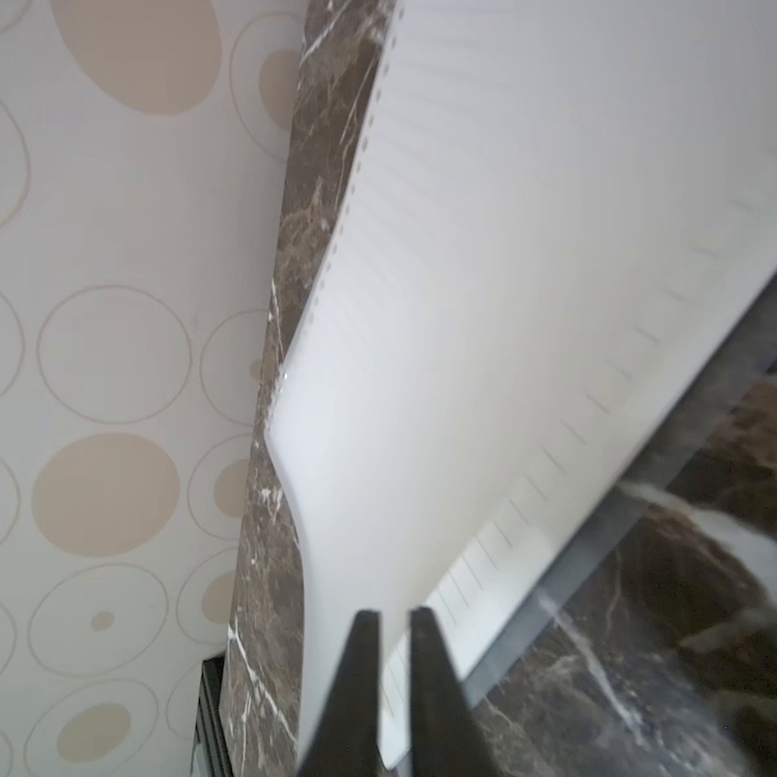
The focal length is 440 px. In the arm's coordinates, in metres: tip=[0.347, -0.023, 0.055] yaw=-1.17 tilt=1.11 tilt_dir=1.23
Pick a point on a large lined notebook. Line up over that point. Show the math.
Large lined notebook: pixel (603, 157)
Spot straight below the gripper: (527, 599)
Offset right in the picture ≈ 0.033 m
Offset up in the picture ≈ 0.106 m
Picture right, in the arm's axes = (cos(yaw), sin(yaw)) = (cos(-1.17), sin(-1.17)) = (0.390, -0.921)
Picture up, in the arm's axes = (-sin(yaw), cos(yaw)) = (0.921, 0.390)
Move = offset right × picture right + offset up × picture up = 0.033 × (0.390, -0.921) + 0.106 × (0.921, 0.390) = (0.110, 0.011) m
New position = tip + move = (0.347, -0.023) + (0.110, 0.011) = (0.457, -0.012) m
Length of the move = √(0.110² + 0.011²) = 0.111 m
Lined up to begin with (within 0.02 m)? 0.111 ≥ 0.02, so no
